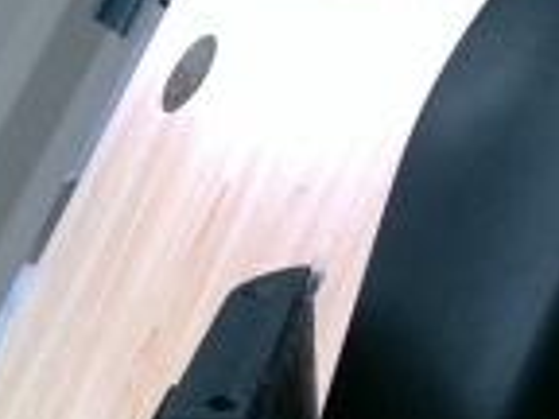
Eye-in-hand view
<question>How far back is the point at column 17, row 261 relative to the point at column 362, row 25, as seen by the camera in centimetres?</question>
<answer>Approximately 113.3 centimeters.</answer>
<question>Estimate depth: the point at column 526, row 219. Use centimetres.</question>
<answer>The point at column 526, row 219 sits about 7.2 centimeters away.</answer>
<question>From where this photo was taken, how far away is the point at column 343, row 180 in centimetres?</question>
<answer>The camera is 31.8 centimeters from the point at column 343, row 180.</answer>
<question>camera to the point at column 13, row 67 distance pls
Use centimetres.</question>
<answer>It's about 146.4 centimeters away.</answer>
<question>What distance is there between the point at column 60, row 79 and the point at column 526, row 219 in centimetres?</question>
<answer>Just about 150.2 centimeters.</answer>
<question>Which is closer: the point at column 522, row 327, the point at column 60, row 79?</question>
<answer>The point at column 522, row 327 is nearer the lens.</answer>
